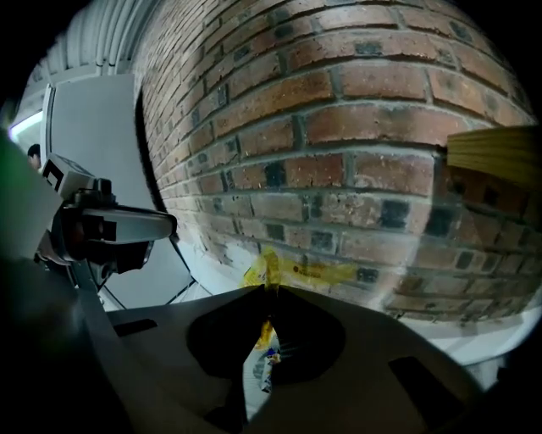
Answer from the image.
Estimate the camera's range to the yellow snack wrapper at (291,273).
(A) 14.8 centimeters (B) 29.4 centimeters
B
Find the real distance, not the image one, between pixel (244,223) and the yellow snack wrapper at (291,273).
(A) 8.9 centimeters (B) 16.7 centimeters
B
Say the depth of pixel (345,266).
(A) 20.9 centimeters (B) 33.2 centimeters
A
Which is the far one, pixel (317,136) or pixel (238,270)?
(A) pixel (238,270) (B) pixel (317,136)
A
camera to pixel (202,208) distance pls
(A) 15.2 centimeters (B) 24.3 centimeters (C) 38.7 centimeters
C
Depth order question: does pixel (244,223) come after pixel (301,186) going away from the camera?
(A) No (B) Yes
B
